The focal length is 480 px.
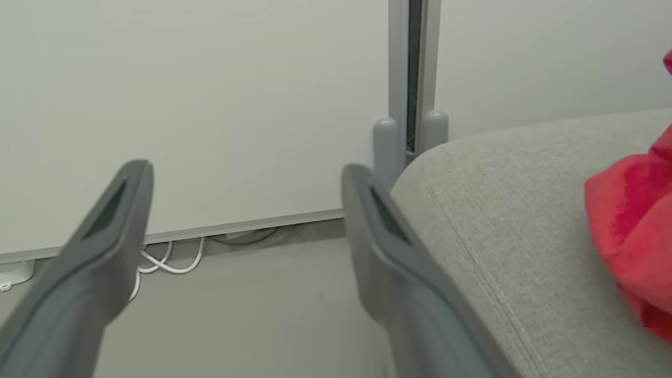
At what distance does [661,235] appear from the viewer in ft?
0.817

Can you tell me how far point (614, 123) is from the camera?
0.479m

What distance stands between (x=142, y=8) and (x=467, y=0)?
0.467 metres

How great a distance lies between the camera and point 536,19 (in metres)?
0.751

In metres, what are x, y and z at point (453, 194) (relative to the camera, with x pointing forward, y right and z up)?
(0.428, 0.096, -0.004)

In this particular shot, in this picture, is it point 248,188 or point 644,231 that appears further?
point 248,188

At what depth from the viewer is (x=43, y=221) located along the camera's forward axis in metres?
0.763

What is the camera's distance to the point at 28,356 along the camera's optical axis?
2.32 inches

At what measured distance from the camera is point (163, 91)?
689mm

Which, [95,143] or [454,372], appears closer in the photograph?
[454,372]

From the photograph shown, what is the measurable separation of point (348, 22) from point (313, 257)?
1.363ft

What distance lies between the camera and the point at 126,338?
2.392ft

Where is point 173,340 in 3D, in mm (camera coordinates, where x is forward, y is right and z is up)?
(728, -250, -235)

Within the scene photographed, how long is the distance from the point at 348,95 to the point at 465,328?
701 millimetres

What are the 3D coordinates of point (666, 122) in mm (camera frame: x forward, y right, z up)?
(469, 291, 60)

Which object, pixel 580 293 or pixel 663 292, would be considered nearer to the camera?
pixel 663 292

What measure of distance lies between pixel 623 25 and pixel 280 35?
1.721ft

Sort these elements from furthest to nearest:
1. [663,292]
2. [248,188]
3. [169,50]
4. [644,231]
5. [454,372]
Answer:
[248,188]
[169,50]
[644,231]
[663,292]
[454,372]

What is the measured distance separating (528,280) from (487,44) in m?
0.522

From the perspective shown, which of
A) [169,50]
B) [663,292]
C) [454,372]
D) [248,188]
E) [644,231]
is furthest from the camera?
[248,188]

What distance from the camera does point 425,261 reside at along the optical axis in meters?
0.085

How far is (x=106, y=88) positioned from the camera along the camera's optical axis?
0.668m

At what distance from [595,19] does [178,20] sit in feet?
2.038
